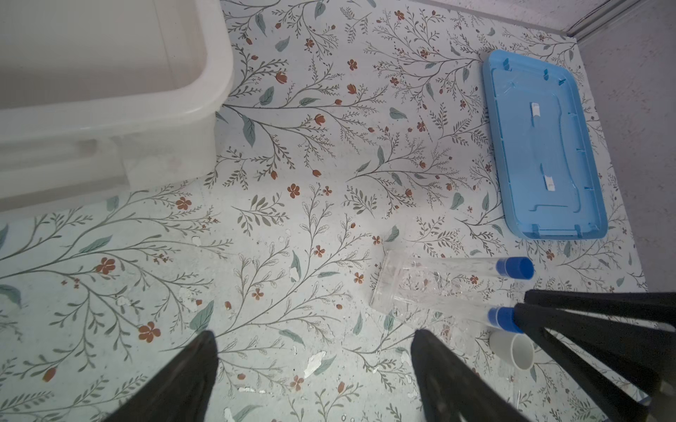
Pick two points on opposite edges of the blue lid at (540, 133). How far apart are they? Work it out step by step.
True size ≈ 33.7 cm
Opposite edges: (527, 57), (559, 239)
Size in the image = √((559 - 527)² + (239 - 57)²) = 185 px
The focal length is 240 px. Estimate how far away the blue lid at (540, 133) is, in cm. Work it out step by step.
Depth = focal length · true size / size in the image = 240 · 33.7 / 185 = 43.7 cm
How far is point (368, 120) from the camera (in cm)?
35.6
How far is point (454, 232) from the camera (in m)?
0.365
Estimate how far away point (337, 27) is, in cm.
36.9
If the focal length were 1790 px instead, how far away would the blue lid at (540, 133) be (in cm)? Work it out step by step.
Depth = focal length · true size / size in the image = 1790 · 33.7 / 185 = 326.1 cm
